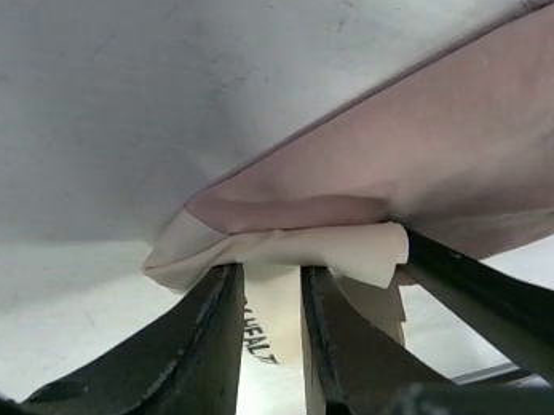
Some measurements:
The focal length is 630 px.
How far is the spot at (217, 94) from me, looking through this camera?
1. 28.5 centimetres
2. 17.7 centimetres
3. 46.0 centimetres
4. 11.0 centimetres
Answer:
4. 11.0 centimetres
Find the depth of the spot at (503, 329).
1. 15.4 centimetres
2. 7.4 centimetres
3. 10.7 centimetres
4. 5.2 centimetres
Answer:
1. 15.4 centimetres
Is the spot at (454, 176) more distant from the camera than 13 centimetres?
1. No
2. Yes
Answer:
2. Yes
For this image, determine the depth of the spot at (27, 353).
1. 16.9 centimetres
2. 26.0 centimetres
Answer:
1. 16.9 centimetres
